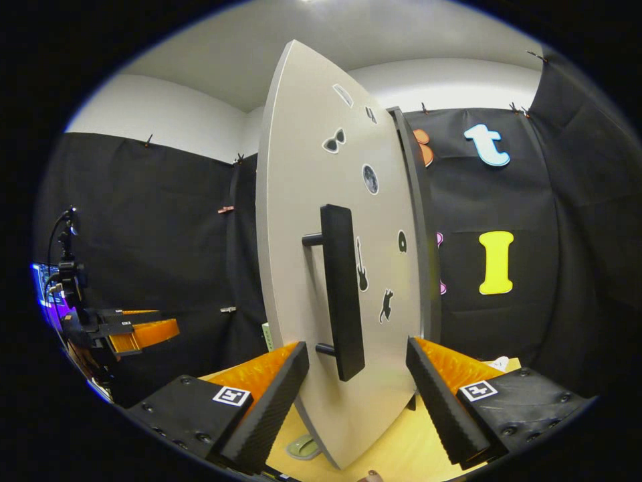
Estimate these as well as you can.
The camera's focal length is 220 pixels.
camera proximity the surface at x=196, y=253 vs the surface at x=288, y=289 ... the surface at x=288, y=289
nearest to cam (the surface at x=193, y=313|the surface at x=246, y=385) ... the surface at x=246, y=385
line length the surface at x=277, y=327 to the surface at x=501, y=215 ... 938 millimetres
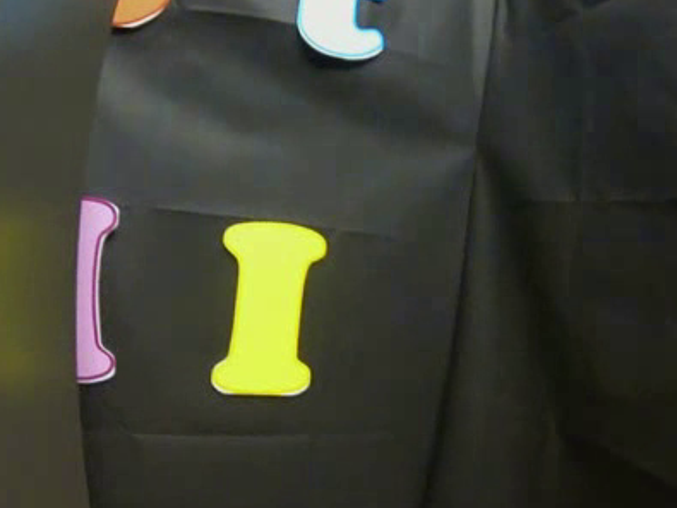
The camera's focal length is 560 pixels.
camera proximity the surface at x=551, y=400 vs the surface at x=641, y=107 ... the surface at x=641, y=107
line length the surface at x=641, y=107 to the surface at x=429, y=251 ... 440 millimetres
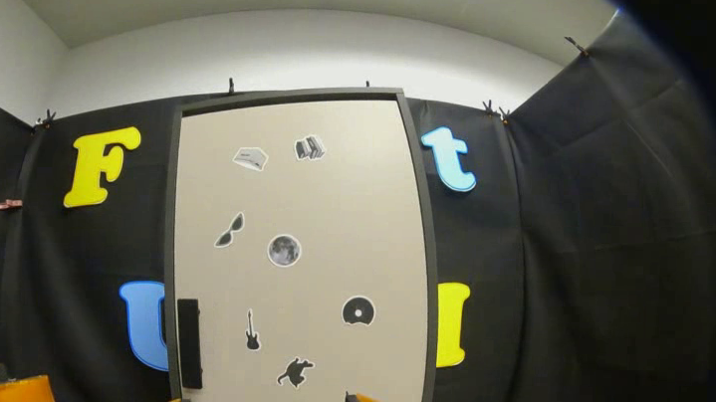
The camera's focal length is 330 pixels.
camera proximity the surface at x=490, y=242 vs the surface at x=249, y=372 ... the surface at x=249, y=372
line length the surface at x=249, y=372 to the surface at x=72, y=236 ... 899 millimetres
